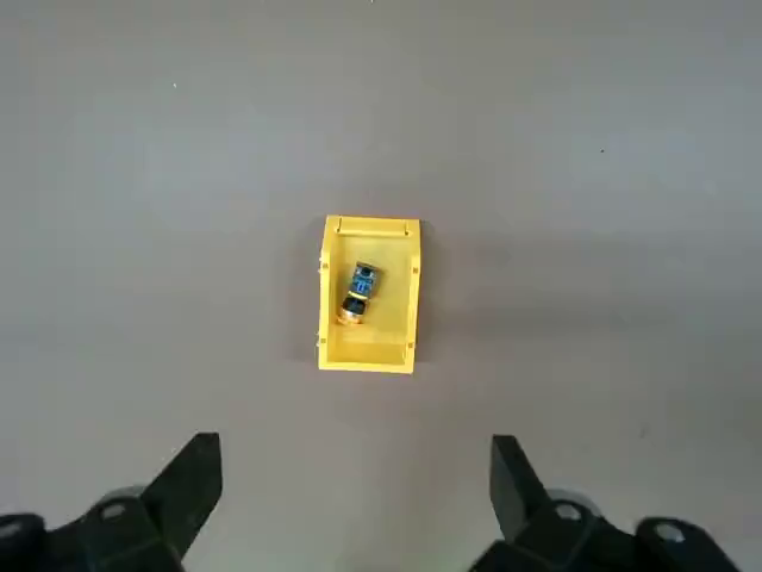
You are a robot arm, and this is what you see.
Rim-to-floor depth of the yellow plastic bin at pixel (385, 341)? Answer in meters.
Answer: 0.070
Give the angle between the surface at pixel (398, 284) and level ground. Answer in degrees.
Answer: 2
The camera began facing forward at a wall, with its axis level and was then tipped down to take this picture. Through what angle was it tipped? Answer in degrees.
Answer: 79
